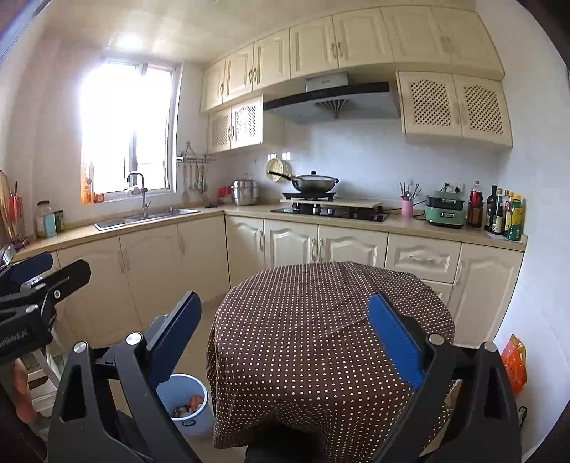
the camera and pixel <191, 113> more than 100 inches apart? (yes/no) no
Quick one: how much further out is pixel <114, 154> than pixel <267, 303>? approx. 35.2 inches
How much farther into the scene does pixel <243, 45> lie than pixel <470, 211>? approx. 17.6 inches
